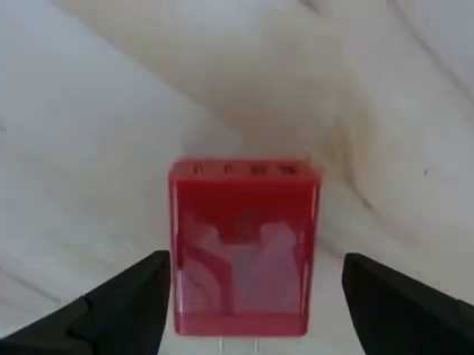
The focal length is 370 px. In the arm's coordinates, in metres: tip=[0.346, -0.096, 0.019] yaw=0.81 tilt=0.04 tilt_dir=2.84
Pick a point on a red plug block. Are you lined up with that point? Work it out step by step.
Red plug block: pixel (244, 202)
Where the gripper would land: (260, 267)
Gap right in the picture ≈ -0.006 m
Gap up in the picture ≈ 0.022 m
Picture right, in the arm's axes = (cos(yaw), sin(yaw)) = (cos(0.81), sin(0.81)) = (0.689, 0.724)
Picture up, in the arm's axes = (-sin(yaw), cos(yaw)) = (-0.724, 0.689)
Move = gap right * picture right + gap up * picture up = -0.006 * (0.689, 0.724) + 0.022 * (-0.724, 0.689) = (-0.020, 0.011) m
New position = tip + move = (0.346, -0.096) + (-0.020, 0.011) = (0.326, -0.085) m
Distance to move = sqrt((-0.020)^2 + 0.011^2) = 0.023 m
Lined up (within 0.02 m)? 0.023 >= 0.02, so no
